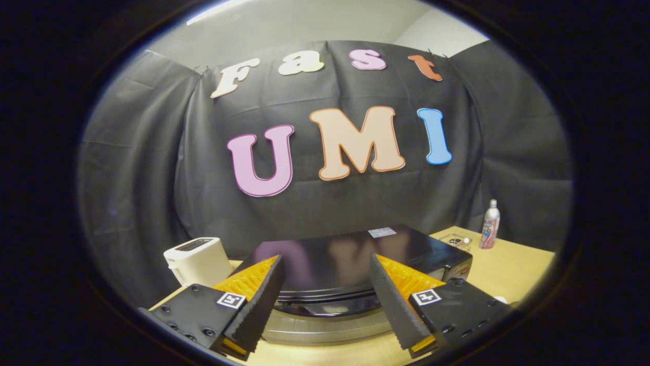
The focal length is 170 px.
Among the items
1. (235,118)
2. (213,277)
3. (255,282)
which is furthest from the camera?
(235,118)

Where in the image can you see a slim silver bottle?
(490, 224)

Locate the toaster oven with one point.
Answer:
[351, 246]

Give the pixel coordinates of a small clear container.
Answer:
(455,239)

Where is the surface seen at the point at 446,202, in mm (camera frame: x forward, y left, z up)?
(647, -576, -99)

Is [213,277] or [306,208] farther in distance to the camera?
[306,208]

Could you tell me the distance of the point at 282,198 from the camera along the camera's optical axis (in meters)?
0.632

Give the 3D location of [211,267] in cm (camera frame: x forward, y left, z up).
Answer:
(33.6, 32.0, -26.6)

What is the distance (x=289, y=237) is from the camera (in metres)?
0.635

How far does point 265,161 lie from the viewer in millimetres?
632

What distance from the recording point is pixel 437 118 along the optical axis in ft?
2.074

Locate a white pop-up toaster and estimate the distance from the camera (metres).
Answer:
(196, 261), 0.295 metres

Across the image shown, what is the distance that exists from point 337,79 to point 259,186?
0.631m

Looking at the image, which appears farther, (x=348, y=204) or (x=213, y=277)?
(x=348, y=204)

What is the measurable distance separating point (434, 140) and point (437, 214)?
38.8 centimetres

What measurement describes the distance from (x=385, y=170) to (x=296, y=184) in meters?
0.350

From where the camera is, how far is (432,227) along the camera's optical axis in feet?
2.131

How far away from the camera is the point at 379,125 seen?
2.066 ft

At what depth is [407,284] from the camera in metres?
0.083

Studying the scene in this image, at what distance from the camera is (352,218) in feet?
2.089

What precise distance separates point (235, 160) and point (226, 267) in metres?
0.468

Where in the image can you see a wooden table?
(511, 266)

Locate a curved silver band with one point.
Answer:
(325, 328)
